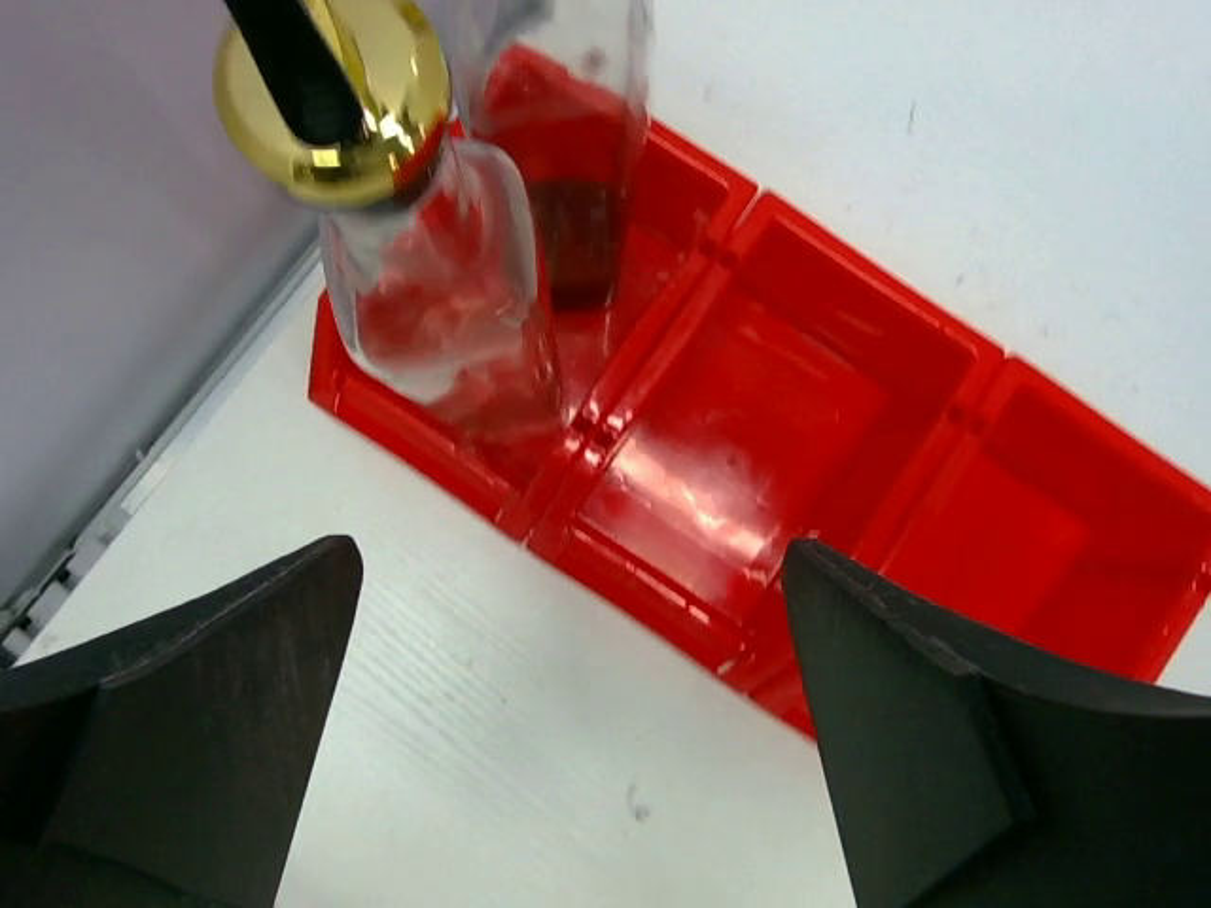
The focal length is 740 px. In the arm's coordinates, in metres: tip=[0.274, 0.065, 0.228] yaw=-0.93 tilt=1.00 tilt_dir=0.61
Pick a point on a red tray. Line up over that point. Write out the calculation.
Red tray: pixel (771, 396)
Where the gripper would land: (565, 550)
Offset right in the picture ≈ 0.101 m
Offset up in the picture ≈ 0.077 m
Picture right, in the arm's axes = (cos(yaw), sin(yaw)) = (cos(-0.93), sin(-0.93)) = (0.598, -0.802)
Picture up, in the arm's axes = (-sin(yaw), cos(yaw)) = (0.802, 0.598)
Move = offset right × picture right + offset up × picture up = 0.101 × (0.598, -0.802) + 0.077 × (0.802, 0.598) = (0.122, -0.035) m
Goal = tip + move = (0.274, 0.065) + (0.122, -0.035) = (0.396, 0.030) m
Distance to move = √(0.122² + (-0.035)²) = 0.127 m
Already lined up (within 0.02 m)? 0.127 ≥ 0.02, so no
